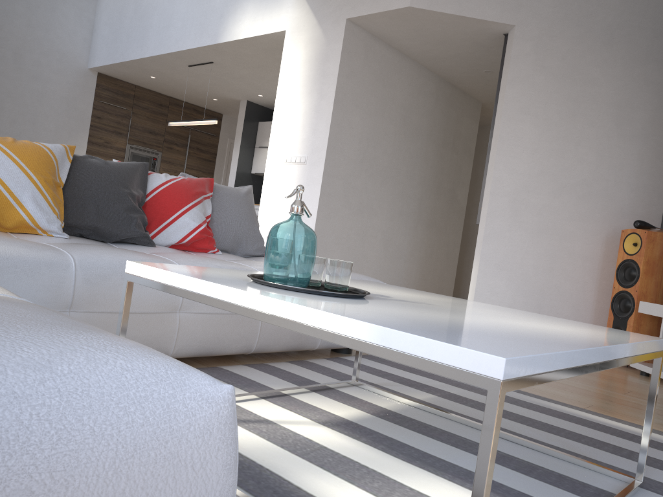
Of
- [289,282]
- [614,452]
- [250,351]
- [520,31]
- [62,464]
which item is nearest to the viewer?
[62,464]

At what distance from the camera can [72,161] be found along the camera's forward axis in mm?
2564

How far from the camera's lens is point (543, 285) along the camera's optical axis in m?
4.59

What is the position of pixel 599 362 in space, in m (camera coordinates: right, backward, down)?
(0.56, -1.19, 0.24)

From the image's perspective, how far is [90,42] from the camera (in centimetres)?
808

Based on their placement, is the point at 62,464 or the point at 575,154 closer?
the point at 62,464

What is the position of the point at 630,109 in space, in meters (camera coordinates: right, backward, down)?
(2.41, -4.61, -1.12)

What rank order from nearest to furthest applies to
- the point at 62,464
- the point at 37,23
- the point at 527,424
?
the point at 62,464 < the point at 527,424 < the point at 37,23

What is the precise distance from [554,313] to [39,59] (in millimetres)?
7082

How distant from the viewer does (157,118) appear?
8972 millimetres

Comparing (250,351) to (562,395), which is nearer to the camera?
(250,351)

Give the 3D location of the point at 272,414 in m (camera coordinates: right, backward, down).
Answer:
(-0.18, -1.81, 0.52)

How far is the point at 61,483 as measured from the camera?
1.56ft

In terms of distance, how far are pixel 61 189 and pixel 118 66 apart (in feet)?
19.6

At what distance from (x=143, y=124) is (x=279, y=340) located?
7.18 m

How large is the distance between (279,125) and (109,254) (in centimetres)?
356

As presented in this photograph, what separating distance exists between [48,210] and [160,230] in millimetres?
557

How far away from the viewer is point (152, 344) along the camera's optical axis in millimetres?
2073

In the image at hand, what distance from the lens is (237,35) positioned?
19.3 ft

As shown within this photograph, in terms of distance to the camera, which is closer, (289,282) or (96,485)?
(96,485)

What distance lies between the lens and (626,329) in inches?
165

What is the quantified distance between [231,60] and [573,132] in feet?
12.9

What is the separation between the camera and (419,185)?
605cm
